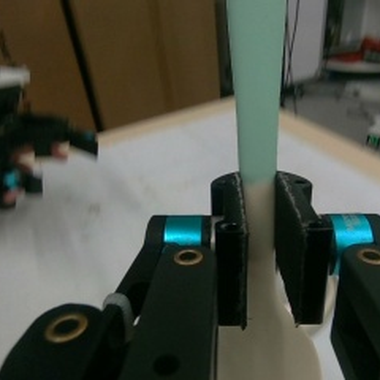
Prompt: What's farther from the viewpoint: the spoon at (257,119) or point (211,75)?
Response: Point (211,75)

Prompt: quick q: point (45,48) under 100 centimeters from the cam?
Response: No

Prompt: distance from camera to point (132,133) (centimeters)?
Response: 67.1 centimeters

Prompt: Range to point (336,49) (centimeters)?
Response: 281.8 centimeters

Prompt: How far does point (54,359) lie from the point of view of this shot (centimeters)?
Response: 4.7 centimeters

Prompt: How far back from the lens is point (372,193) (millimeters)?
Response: 418 millimeters

